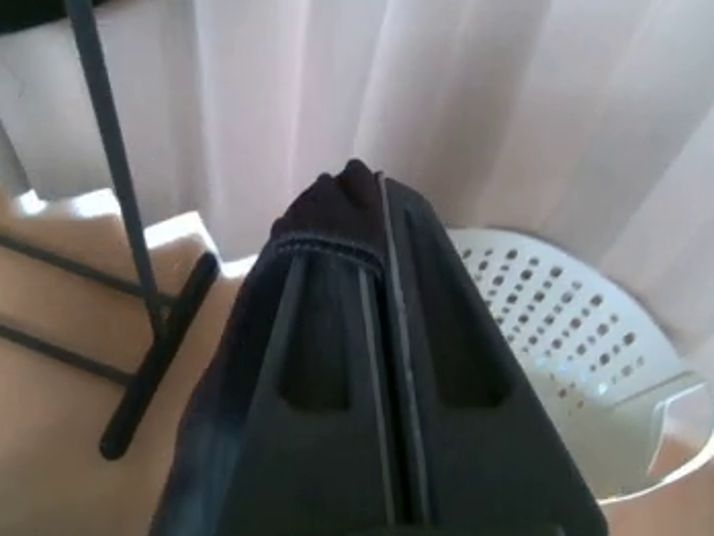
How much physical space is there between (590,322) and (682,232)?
22.7 cm

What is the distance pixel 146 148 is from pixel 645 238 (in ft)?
2.53

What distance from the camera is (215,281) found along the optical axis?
125.9 centimetres

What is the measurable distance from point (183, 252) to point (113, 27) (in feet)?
1.67

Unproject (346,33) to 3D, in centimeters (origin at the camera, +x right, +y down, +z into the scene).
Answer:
(-1.3, -27.6, 77.3)

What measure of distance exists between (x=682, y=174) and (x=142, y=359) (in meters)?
0.88

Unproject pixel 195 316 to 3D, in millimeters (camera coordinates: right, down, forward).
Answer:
(-297, 86, 1219)

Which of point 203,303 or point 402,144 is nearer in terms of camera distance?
point 402,144

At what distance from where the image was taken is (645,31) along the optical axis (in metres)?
0.66

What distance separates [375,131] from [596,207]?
307mm

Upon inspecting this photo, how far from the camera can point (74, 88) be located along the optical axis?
1054mm

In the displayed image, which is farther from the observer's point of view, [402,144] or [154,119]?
[154,119]

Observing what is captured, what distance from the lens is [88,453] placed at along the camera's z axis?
1075mm

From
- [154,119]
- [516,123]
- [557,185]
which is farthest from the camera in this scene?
[154,119]

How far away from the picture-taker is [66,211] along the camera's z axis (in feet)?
4.28

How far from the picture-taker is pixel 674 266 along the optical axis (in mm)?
921

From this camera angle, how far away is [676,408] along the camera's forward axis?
2.966ft

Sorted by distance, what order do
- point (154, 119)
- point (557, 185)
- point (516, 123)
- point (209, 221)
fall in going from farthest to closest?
point (209, 221), point (154, 119), point (557, 185), point (516, 123)

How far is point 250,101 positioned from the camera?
93.0cm

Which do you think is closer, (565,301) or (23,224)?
(565,301)

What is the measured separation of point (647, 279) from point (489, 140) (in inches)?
12.71

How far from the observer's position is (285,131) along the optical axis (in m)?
1.01

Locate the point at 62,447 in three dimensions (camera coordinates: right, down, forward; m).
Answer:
(-0.478, 0.290, 1.074)
